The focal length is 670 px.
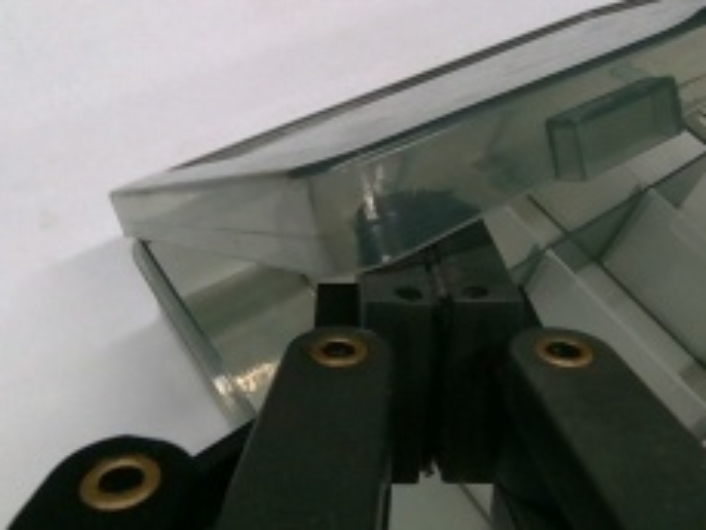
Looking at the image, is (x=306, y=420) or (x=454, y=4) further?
(x=454, y=4)

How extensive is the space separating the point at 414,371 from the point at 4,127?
0.747ft

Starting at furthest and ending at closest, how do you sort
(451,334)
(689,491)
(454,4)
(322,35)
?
(454,4), (322,35), (451,334), (689,491)

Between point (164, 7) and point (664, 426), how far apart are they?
0.298 metres

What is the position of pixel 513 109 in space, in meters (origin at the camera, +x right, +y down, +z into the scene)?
(0.021, -0.020, 0.087)

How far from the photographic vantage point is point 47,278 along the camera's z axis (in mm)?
215

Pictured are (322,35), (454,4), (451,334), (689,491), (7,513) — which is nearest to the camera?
(689,491)

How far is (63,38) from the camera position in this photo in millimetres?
282

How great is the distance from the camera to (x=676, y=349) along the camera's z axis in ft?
0.750

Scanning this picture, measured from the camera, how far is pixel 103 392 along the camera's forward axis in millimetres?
196

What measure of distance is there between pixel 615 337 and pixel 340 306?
123mm

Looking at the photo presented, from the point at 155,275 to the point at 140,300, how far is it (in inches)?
1.62

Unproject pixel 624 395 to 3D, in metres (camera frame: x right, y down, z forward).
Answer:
(0.027, 0.013, 0.066)

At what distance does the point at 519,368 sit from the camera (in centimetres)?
7.0

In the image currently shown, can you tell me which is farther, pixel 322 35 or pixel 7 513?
pixel 322 35

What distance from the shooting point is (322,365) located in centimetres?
7.1

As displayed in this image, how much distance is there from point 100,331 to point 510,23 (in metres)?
0.243

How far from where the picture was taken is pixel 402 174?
0.267 feet

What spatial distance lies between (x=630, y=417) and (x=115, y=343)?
174 millimetres

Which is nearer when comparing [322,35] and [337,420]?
[337,420]

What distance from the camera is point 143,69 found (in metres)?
0.277

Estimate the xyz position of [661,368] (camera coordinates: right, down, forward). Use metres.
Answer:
(0.082, 0.027, 0.176)

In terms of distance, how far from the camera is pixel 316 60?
0.294 m
